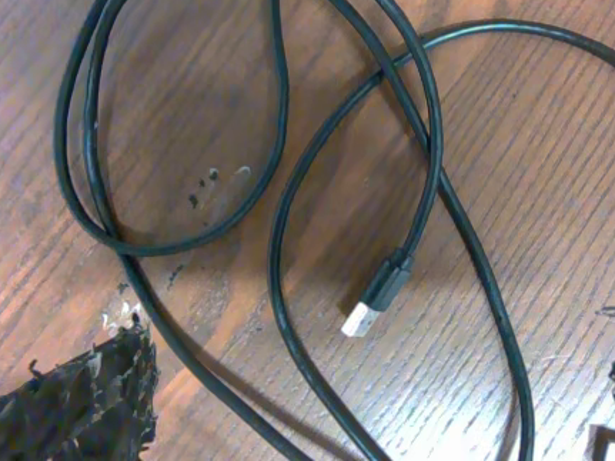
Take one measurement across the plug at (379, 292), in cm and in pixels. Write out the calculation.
True size ~ 3.4 cm
Endpoints: (349, 335), (406, 255)
Apparent size = sqrt((406 - 349)**2 + (335 - 255)**2) = 98 px
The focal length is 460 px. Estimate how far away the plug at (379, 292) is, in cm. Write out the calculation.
Depth = focal length * true size / apparent size = 460 * 3.4 / 98 = 16.0 cm
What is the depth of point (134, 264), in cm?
17.6
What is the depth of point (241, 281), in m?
0.174
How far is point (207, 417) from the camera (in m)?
0.169
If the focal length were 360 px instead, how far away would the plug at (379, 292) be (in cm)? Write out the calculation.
Depth = focal length * true size / apparent size = 360 * 3.4 / 98 = 12.5 cm
